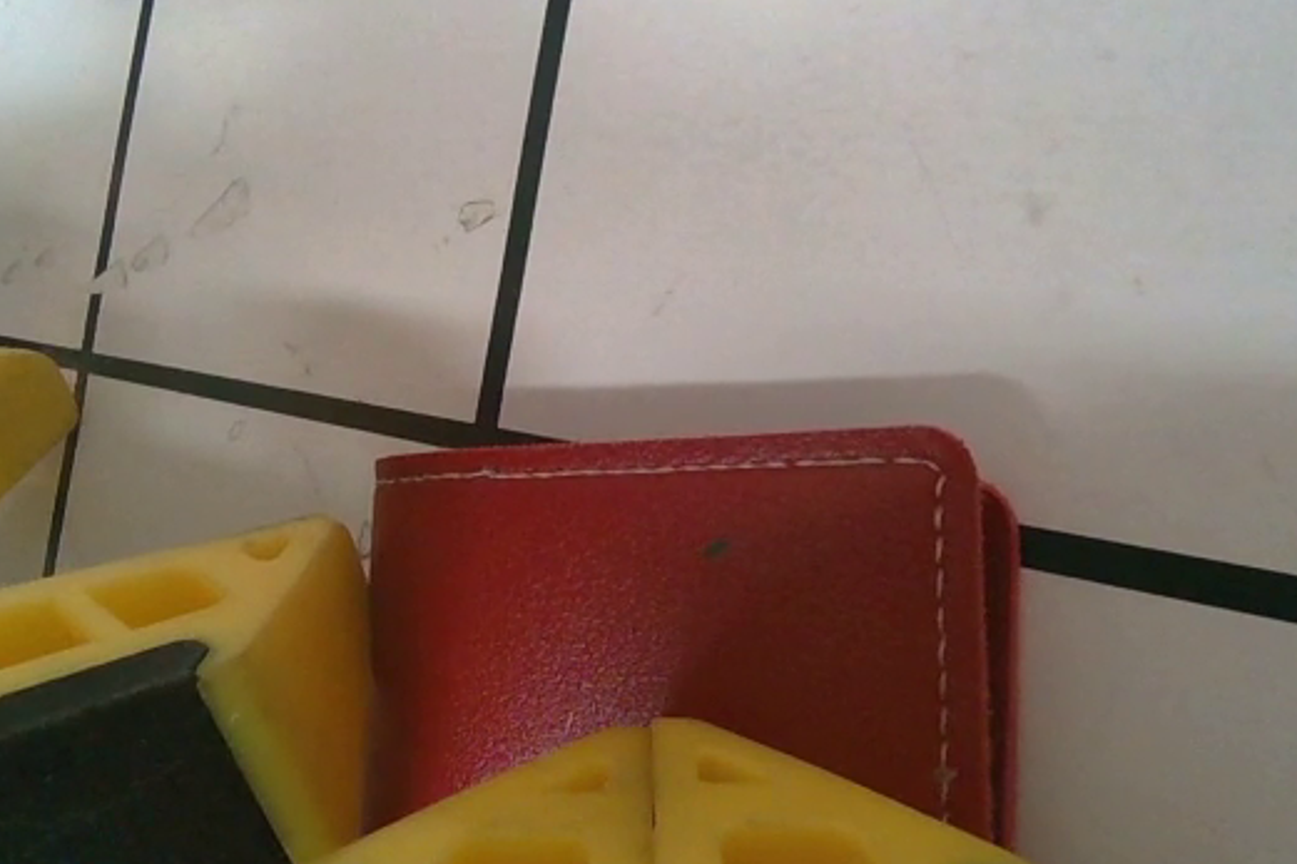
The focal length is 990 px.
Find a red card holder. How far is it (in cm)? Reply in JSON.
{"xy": [800, 593], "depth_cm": 9.0}
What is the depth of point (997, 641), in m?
0.09
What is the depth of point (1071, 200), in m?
0.09
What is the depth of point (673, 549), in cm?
9.6
